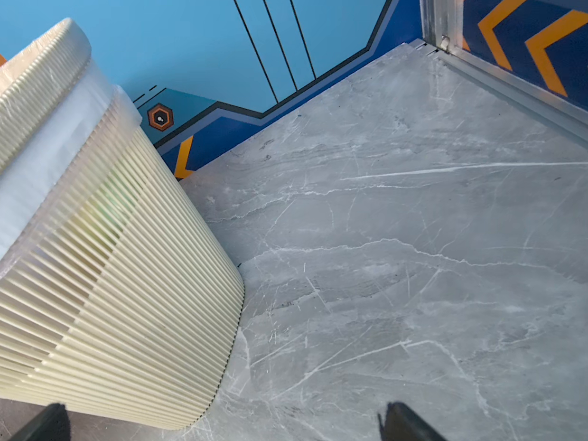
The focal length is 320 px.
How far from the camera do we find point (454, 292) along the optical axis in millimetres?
321

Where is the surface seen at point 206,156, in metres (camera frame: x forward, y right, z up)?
(0.600, -0.171, 0.115)

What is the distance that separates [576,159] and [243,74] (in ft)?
1.380

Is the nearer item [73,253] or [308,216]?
[73,253]

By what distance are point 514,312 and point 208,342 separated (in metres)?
0.264

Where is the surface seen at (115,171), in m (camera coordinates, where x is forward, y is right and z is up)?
(0.204, -0.125, 0.032)

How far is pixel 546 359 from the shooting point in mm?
275

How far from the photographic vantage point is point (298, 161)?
49.9cm

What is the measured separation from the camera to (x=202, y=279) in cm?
30.4

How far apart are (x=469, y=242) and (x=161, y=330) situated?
0.969ft

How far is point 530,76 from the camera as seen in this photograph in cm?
50.1

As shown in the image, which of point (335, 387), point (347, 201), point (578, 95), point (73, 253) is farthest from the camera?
point (578, 95)

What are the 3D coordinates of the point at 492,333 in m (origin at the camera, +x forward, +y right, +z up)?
(0.294, 0.154, -0.086)

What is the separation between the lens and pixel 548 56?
46.3 centimetres

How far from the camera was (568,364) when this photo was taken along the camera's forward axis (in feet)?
0.884

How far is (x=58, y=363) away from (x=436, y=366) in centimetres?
28.8

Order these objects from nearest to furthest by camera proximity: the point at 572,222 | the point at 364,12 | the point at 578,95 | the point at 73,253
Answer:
the point at 73,253, the point at 572,222, the point at 578,95, the point at 364,12

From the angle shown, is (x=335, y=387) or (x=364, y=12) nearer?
(x=335, y=387)

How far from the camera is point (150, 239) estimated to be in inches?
9.29

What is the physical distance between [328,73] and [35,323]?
55.8cm

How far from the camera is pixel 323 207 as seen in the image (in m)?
0.430

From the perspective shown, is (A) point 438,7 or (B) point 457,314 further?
(A) point 438,7

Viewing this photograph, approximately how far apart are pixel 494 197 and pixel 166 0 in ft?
1.516
